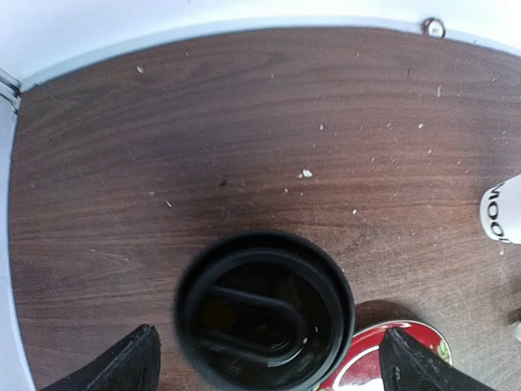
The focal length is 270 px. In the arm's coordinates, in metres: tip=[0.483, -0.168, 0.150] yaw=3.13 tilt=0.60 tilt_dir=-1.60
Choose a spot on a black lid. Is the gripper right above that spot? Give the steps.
Black lid: at (264, 309)
Going straight down, the gripper lands at: (270, 331)
Error right in the picture ≈ -0.002 m
Error up in the picture ≈ 0.010 m
Picture right, in the arm's axes = (cos(yaw), sin(yaw)) = (cos(3.13), sin(3.13)) = (-1.000, 0.012)
Picture up, in the arm's axes = (-sin(yaw), cos(yaw)) = (-0.012, -1.000)
Move = error right × picture right + error up × picture up = -0.002 × (-1.000, 0.012) + 0.010 × (-0.012, -1.000) = (0.002, -0.010) m
Target = tip + move = (0.483, -0.168) + (0.002, -0.010) = (0.485, -0.178) m
Distance to move = √(0.002² + (-0.010)²) = 0.010 m
Lined up (within 0.02 m)? 0.010 < 0.02, so yes
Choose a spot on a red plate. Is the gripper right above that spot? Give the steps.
Red plate: at (356, 374)
Going straight down, the gripper lands at: (270, 331)
Error right in the picture ≈ 0.080 m
Error up in the picture ≈ -0.078 m
Picture right, in the arm's axes = (cos(yaw), sin(yaw)) = (cos(3.13), sin(3.13)) = (-1.000, 0.012)
Picture up, in the arm's axes = (-sin(yaw), cos(yaw)) = (-0.012, -1.000)
Move = error right × picture right + error up × picture up = 0.080 × (-1.000, 0.012) + (-0.078) × (-0.012, -1.000) = (-0.079, 0.079) m
Target = tip + move = (0.483, -0.168) + (-0.079, 0.079) = (0.404, -0.089) m
Distance to move = √((-0.079)² + 0.079²) = 0.112 m
Lined up (within 0.02 m)? 0.112 ≥ 0.02, so no
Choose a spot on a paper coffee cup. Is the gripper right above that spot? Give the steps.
Paper coffee cup: at (500, 207)
Going straight down, the gripper lands at: (270, 331)
Error right in the picture ≈ 0.231 m
Error up in the picture ≈ 0.071 m
Picture right, in the arm's axes = (cos(yaw), sin(yaw)) = (cos(3.13), sin(3.13)) = (-1.000, 0.012)
Picture up, in the arm's axes = (-sin(yaw), cos(yaw)) = (-0.012, -1.000)
Move = error right × picture right + error up × picture up = 0.231 × (-1.000, 0.012) + 0.071 × (-0.012, -1.000) = (-0.232, -0.068) m
Target = tip + move = (0.483, -0.168) + (-0.232, -0.068) = (0.251, -0.236) m
Distance to move = √((-0.232)² + (-0.068)²) = 0.242 m
Lined up (within 0.02 m)? 0.242 ≥ 0.02, so no
